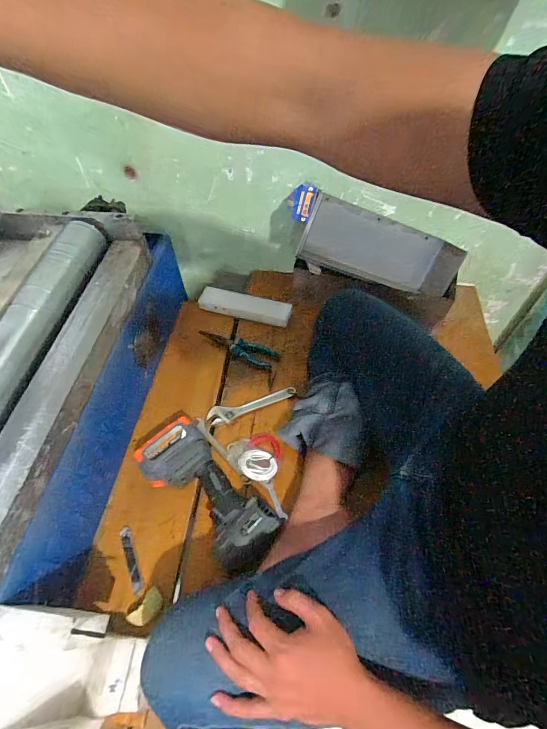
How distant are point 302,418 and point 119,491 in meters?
0.364

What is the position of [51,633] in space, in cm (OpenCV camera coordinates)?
(-27.8, 33.6, 47.0)

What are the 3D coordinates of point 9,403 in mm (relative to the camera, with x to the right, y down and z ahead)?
(-359, 53, 509)

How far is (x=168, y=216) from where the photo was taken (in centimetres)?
95.6

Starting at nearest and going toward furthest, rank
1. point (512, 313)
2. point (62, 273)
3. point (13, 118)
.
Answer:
point (62, 273), point (13, 118), point (512, 313)

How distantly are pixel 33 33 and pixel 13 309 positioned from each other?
383 millimetres

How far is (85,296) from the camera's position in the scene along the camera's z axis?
63.5 cm

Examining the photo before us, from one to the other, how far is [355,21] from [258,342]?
0.643 m

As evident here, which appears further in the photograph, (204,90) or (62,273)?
(62,273)

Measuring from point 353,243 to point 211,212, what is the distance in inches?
14.09

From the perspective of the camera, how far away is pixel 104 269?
67.7 cm

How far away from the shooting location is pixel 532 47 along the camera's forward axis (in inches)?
24.79

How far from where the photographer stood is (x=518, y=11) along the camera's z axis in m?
0.567

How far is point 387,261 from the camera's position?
90.1 centimetres

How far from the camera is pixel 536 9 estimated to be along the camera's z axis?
565 millimetres

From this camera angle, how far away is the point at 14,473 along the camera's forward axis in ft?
1.519

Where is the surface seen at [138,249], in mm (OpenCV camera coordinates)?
(-261, -221, 721)

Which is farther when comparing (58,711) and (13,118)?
(13,118)

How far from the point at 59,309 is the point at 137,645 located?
1.685 ft

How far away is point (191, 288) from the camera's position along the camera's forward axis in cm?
112.2

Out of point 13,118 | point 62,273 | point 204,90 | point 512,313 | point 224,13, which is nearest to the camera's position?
point 224,13

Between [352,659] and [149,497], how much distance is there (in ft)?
1.436

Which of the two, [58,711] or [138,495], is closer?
[58,711]
